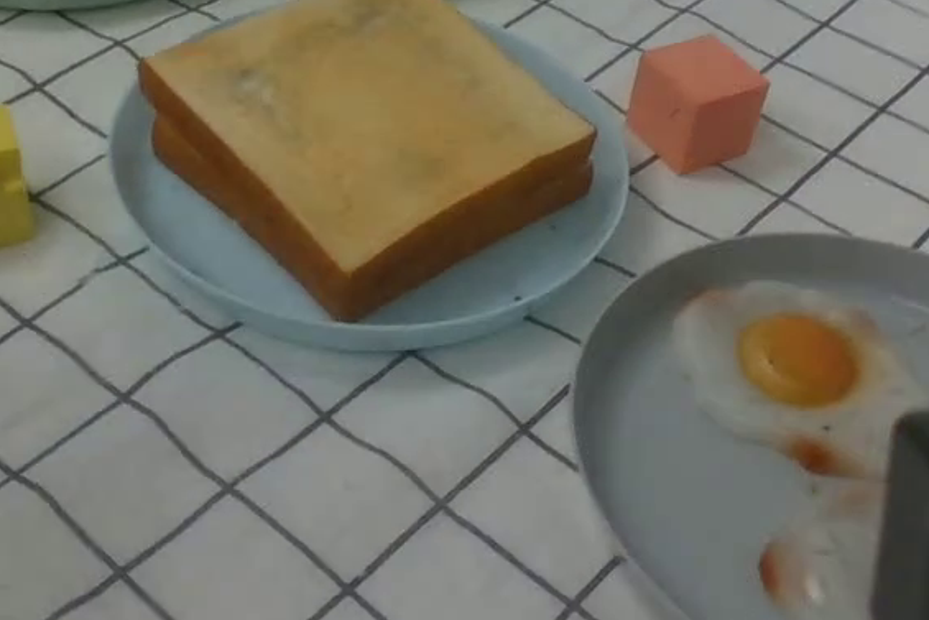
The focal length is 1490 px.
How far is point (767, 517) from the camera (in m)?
0.44
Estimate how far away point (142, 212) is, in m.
0.52
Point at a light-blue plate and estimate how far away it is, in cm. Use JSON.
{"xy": [492, 288], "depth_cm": 50.8}
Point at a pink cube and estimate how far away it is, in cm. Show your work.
Location: (697, 96)
Endpoints: (645, 53), (746, 149)
Size in the image = sqrt((746 - 645)^2 + (149 - 53)^2) = 139 px
True size: about 5.4 cm
Distance = focal length * true size / size in the image = 1490 * 5.4 / 139 = 57.9 cm
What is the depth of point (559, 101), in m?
0.53
